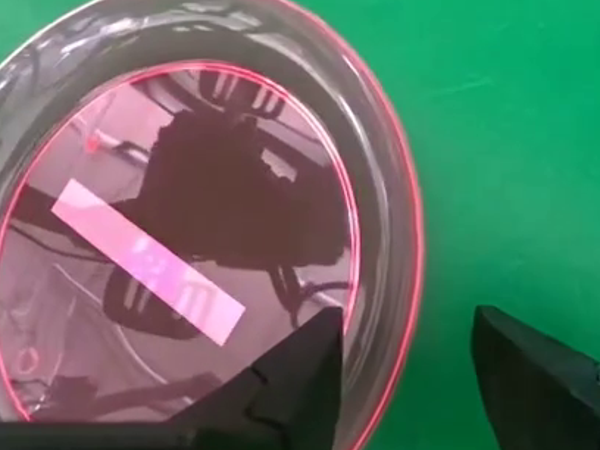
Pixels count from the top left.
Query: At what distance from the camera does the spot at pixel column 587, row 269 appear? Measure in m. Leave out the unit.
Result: 0.101
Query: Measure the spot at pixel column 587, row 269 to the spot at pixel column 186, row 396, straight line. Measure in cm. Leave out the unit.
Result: 10.6
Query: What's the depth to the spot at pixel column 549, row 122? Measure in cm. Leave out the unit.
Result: 11.0
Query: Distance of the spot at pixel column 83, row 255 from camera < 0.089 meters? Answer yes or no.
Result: No
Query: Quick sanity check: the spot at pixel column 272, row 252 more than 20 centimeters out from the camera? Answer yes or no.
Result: No
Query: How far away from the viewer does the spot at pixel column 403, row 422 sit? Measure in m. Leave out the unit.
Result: 0.109
